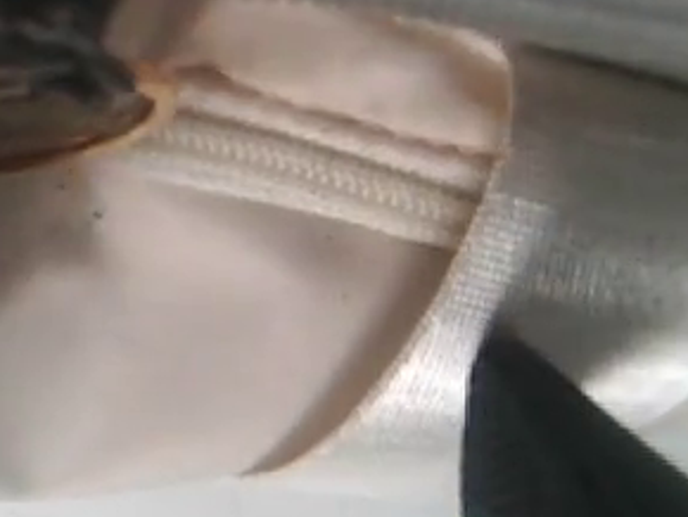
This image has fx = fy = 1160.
Which is closer: the point at x=620, y=468, the point at x=473, y=435?
A) the point at x=620, y=468 B) the point at x=473, y=435

A)

Camera-to-point at x=416, y=193 range?
A) 506 mm B) 59 mm C) 121 mm D) 247 mm

C)

I need to know: is the point at x=250, y=511 over 440 mm from the camera?
A) Yes B) No

B)

Distance from the point at x=473, y=435 to the point at x=546, y=428?
A) 18 mm B) 34 mm

A)

does the point at x=546, y=428 exceed 80 mm in distance from the camera
A) No B) Yes

B)

how far away is the point at x=620, y=468 from the point at x=513, y=397

14 mm

